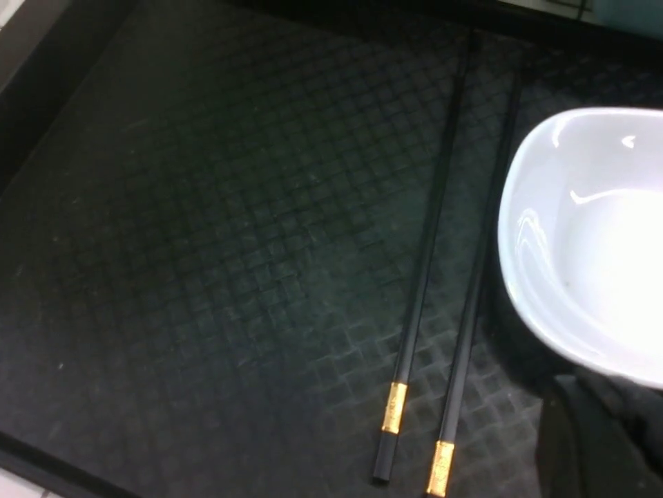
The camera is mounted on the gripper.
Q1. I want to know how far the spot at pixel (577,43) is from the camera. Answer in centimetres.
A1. about 33.7 cm

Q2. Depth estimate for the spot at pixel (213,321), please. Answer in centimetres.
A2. about 28.8 cm

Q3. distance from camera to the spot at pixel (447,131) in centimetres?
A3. about 32.5 cm

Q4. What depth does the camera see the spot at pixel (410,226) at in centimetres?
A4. about 30.1 cm

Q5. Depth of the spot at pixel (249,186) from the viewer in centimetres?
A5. about 32.0 cm

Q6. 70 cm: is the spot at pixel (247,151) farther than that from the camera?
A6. nope

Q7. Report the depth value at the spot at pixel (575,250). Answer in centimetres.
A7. about 28.0 cm

